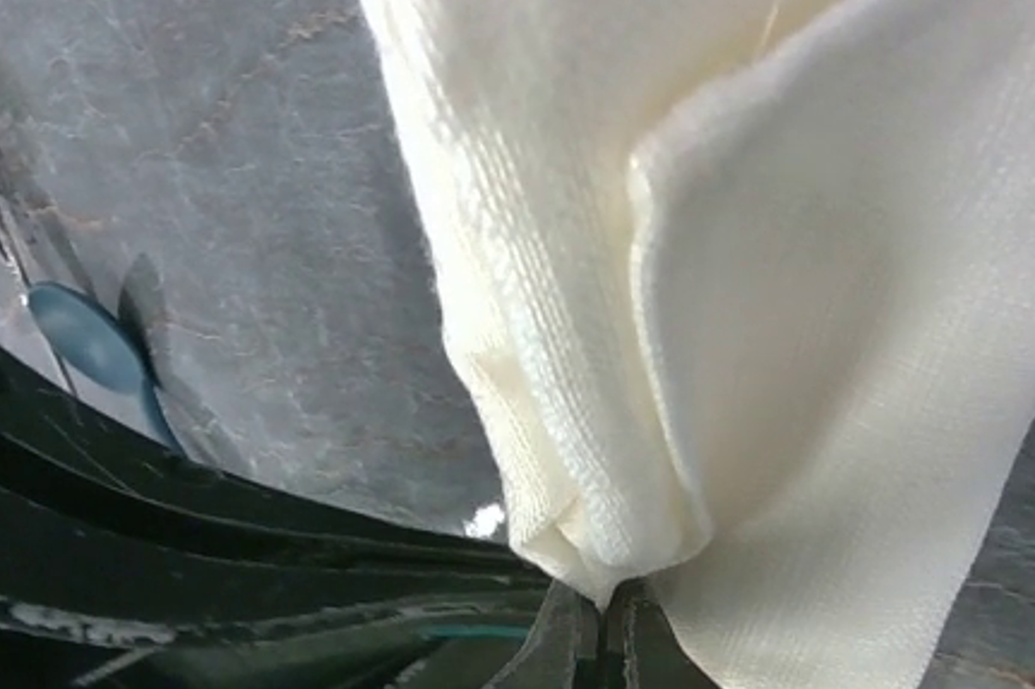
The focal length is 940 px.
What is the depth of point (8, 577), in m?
0.115
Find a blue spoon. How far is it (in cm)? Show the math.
Position in the image: (78, 327)
Endpoints: (36, 286), (162, 411)
Apparent size = sqrt((162 - 36)**2 + (411 - 286)**2) = 177 px
Physical size ~ 5.3 cm
Distance from the camera = focal length * physical size / apparent size = 940 * 5.3 / 177 = 28.1 cm
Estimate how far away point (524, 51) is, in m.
0.107
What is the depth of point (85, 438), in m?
0.143
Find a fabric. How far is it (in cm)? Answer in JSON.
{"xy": [776, 162], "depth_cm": 10.9}
